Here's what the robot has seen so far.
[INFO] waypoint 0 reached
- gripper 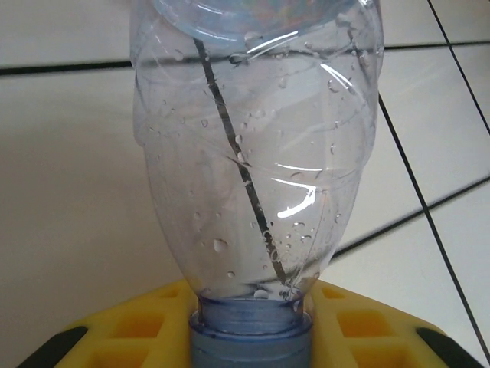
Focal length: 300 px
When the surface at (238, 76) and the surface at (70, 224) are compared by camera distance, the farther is the surface at (238, 76).
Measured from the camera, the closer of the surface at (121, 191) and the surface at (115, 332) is the surface at (115, 332).
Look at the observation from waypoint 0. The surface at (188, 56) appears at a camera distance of 5.3 inches.
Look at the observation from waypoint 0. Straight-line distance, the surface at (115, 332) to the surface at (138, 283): 1.4 inches.
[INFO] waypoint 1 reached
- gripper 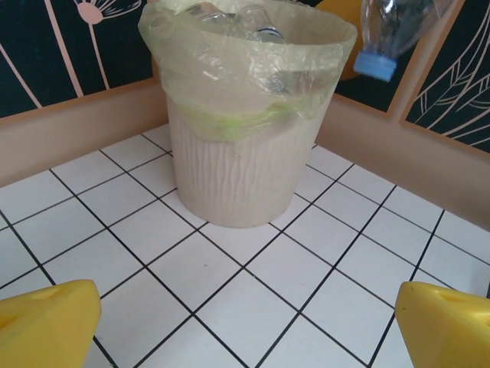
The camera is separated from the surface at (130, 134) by 27.0 inches.
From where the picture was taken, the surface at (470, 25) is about 20.2 inches away.
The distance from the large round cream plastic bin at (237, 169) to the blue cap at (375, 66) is 8.5 inches.
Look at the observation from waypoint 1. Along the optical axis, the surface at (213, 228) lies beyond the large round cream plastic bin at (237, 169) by 3.4 inches.
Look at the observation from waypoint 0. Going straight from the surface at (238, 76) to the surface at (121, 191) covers 3.1 inches.
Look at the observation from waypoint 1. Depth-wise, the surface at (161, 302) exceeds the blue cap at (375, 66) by 5.9 inches.
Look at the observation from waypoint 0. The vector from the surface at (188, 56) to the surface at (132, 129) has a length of 1.8 inches.
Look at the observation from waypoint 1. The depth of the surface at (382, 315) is 16.3 inches.
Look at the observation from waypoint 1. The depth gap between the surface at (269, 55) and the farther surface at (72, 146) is 11.6 inches.
